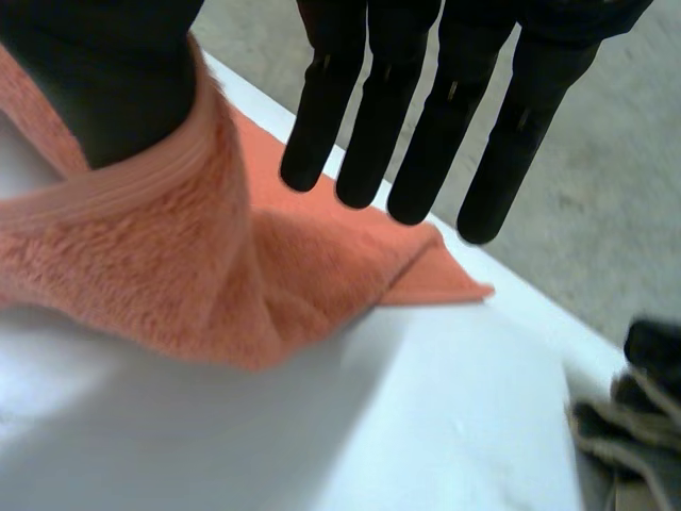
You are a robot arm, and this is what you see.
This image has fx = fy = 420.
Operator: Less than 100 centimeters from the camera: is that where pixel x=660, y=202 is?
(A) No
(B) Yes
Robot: (B)
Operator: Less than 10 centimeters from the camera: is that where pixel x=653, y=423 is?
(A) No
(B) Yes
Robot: (A)
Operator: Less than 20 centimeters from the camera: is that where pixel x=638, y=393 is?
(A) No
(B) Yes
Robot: (A)
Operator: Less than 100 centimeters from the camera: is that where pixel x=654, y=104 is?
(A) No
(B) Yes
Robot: (B)
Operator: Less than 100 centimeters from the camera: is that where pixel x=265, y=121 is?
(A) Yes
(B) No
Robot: (A)
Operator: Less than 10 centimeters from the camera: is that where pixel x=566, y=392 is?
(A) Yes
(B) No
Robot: (B)
